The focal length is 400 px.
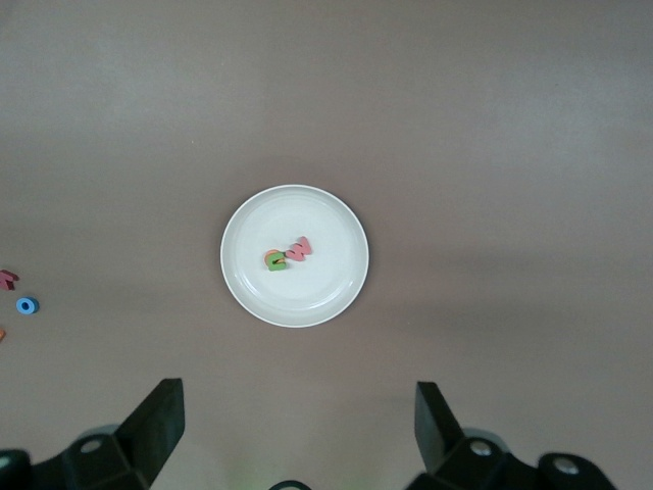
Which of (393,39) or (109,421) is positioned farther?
(109,421)

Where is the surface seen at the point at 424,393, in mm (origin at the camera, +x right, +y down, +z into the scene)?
(33, 50, 135)

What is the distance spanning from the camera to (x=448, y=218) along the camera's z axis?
54.2cm

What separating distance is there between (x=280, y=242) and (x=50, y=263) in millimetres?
329

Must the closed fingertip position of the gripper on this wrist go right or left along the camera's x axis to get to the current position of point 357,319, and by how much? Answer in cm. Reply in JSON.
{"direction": "right", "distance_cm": 5.2}

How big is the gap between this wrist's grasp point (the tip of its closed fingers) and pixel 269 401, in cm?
48.3

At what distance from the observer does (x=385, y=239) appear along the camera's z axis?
54.8cm

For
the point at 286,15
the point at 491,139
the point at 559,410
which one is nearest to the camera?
the point at 286,15

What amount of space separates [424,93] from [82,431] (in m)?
0.716

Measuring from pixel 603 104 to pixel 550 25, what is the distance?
12.4 centimetres

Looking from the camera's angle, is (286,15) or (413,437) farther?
(413,437)

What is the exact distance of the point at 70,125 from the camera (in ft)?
1.677

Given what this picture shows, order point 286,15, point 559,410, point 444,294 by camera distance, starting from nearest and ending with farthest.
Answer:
point 286,15, point 444,294, point 559,410

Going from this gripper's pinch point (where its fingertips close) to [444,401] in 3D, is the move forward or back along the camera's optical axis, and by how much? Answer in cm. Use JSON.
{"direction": "back", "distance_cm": 3.6}

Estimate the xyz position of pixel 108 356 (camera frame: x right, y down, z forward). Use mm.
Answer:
(-330, 165, 587)

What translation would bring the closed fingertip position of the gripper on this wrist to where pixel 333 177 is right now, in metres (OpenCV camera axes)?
(0.016, -0.153, 0.365)

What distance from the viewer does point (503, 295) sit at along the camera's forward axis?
1.858 ft

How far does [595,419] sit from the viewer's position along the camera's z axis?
0.609m

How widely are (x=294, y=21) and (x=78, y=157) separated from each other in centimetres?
33.4

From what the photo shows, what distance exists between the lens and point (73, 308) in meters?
0.569

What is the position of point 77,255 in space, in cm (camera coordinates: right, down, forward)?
(-35.5, 1.3, 55.1)

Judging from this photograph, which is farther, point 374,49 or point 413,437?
point 413,437

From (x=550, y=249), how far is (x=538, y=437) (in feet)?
1.000

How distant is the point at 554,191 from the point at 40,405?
823 millimetres

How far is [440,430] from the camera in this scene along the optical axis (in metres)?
0.115

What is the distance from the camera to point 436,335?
0.579 meters

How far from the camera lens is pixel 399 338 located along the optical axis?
0.581 meters
